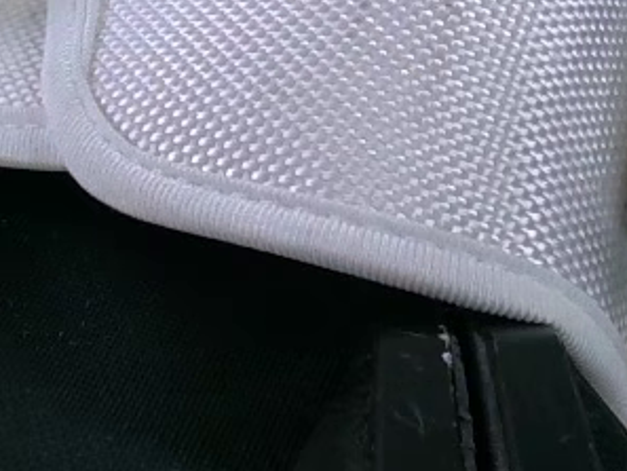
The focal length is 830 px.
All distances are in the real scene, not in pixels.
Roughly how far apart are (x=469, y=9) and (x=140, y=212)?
4.3 centimetres

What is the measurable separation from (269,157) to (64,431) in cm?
3.9

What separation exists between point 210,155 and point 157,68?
1.4 cm

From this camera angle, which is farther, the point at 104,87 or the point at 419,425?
the point at 104,87

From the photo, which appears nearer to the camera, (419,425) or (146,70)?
(419,425)

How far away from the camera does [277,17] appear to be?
93 mm

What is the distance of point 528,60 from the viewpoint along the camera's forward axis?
93mm

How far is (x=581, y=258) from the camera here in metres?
0.089

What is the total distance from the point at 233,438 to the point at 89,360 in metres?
0.021

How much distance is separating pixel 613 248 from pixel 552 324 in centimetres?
1.9

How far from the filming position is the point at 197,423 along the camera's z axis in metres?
0.094

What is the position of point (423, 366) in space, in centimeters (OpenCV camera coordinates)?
(1.0, 1.2, 7.4)

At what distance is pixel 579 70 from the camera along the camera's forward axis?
96mm

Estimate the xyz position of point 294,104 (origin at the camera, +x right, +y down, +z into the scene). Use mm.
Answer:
(-2, -14, 89)

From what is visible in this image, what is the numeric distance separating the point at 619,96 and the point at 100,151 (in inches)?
2.46

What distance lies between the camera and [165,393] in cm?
9.6

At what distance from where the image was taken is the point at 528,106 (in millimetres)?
91

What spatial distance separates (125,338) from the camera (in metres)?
0.101

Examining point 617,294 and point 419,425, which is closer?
point 419,425

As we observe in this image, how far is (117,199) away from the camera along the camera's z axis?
0.304 ft

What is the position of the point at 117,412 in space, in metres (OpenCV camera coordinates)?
(-0.022, 0.020, 0.096)
